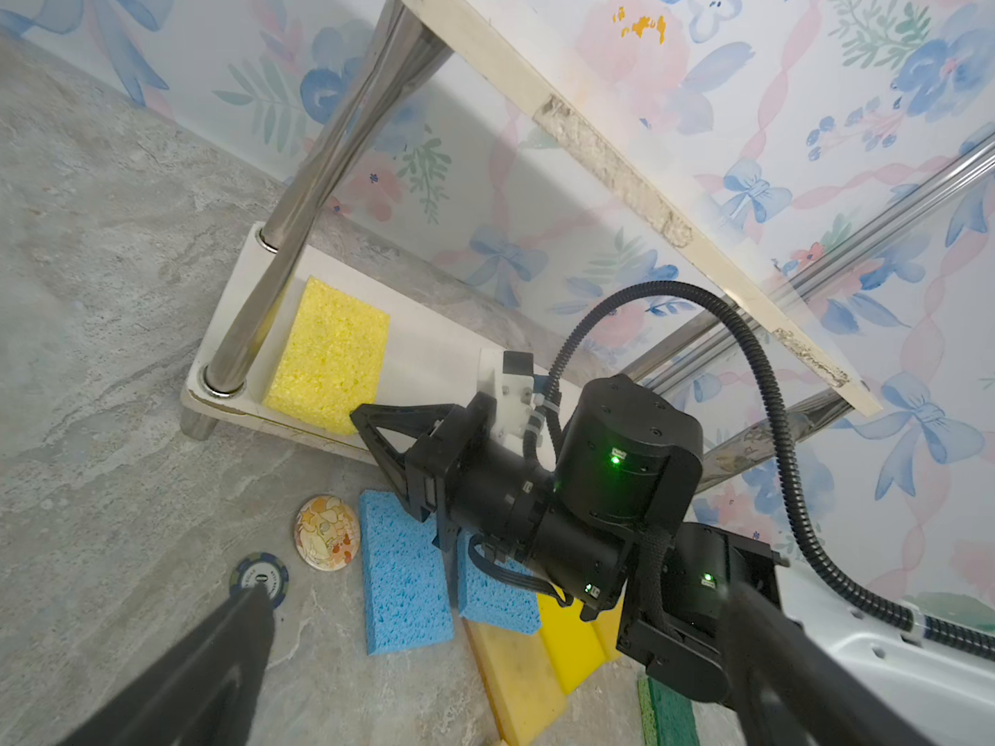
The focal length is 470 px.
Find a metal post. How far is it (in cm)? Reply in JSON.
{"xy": [405, 56], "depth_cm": 19.6}
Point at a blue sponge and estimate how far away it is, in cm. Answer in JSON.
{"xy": [410, 620], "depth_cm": 38.0}
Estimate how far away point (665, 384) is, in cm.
105.2
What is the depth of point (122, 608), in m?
0.284
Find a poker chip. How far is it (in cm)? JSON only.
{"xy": [327, 536], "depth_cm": 38.2}
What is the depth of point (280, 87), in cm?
55.9
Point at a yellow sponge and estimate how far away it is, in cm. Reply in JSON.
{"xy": [327, 377], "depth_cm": 34.8}
